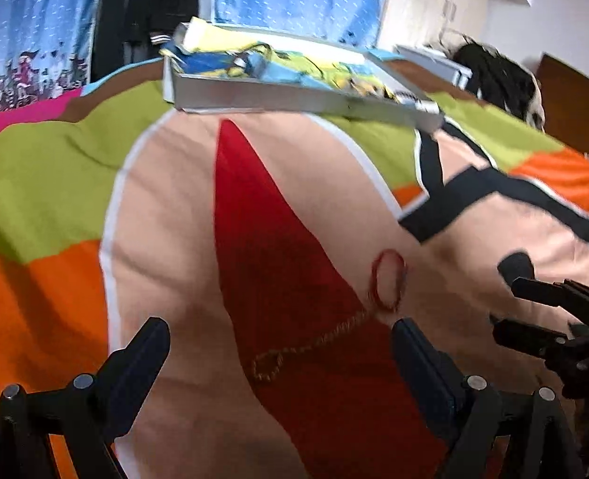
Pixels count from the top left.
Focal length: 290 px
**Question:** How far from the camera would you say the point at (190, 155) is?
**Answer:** 224 mm

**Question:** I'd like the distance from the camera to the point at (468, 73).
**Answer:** 765 mm

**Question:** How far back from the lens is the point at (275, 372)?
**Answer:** 162 mm

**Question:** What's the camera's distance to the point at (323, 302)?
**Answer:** 214 mm

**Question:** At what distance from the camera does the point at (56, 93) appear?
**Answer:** 623 mm

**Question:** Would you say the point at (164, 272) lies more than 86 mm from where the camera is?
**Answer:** yes

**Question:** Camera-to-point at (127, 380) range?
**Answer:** 68 mm

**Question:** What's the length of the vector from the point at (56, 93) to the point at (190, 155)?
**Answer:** 916 mm

